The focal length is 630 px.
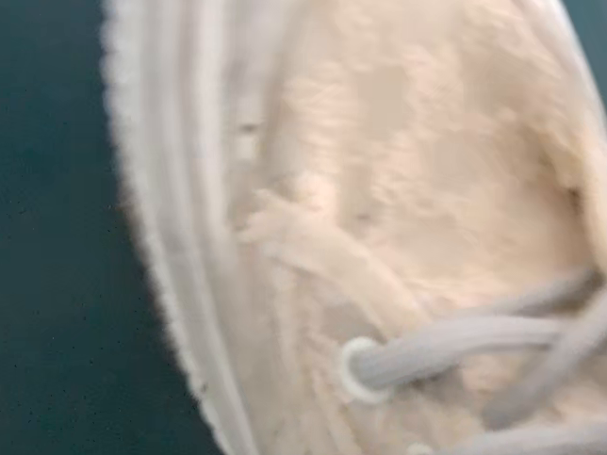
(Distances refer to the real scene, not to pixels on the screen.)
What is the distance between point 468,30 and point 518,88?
0.55 inches

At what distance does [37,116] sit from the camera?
134 millimetres

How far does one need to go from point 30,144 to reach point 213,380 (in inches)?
2.06

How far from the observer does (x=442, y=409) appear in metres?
0.10

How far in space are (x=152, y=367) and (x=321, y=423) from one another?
0.04m

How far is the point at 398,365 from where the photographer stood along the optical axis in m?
0.10

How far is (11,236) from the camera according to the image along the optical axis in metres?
0.13

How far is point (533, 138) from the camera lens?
111mm

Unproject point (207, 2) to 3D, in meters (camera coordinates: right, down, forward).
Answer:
(-0.015, -0.037, 0.128)

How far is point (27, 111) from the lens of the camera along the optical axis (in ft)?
0.44

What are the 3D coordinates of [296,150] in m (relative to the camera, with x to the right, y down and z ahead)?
(0.000, -0.013, 0.120)

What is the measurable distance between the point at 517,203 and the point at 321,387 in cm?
4.7

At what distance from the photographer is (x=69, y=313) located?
5.12 inches

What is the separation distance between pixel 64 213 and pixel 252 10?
0.162 ft

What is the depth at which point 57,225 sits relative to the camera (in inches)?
5.19

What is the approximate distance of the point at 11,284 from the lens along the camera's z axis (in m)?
0.13

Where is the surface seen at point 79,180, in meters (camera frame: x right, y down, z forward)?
(-0.040, -0.007, 0.134)
